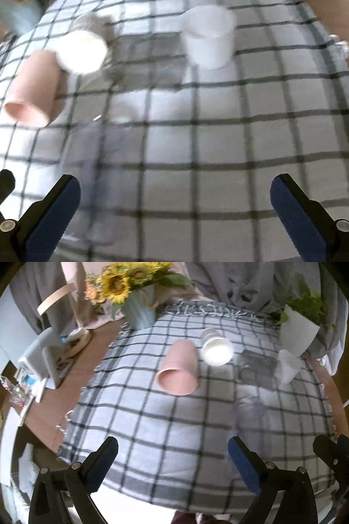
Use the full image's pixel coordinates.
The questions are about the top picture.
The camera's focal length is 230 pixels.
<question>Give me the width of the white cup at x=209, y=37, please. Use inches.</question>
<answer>Just about 2.5 in.</answer>
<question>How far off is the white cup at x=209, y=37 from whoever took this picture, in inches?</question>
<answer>Looks like 9.9 in.</answer>
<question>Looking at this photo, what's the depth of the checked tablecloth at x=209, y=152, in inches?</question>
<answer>That's 9.8 in.</answer>
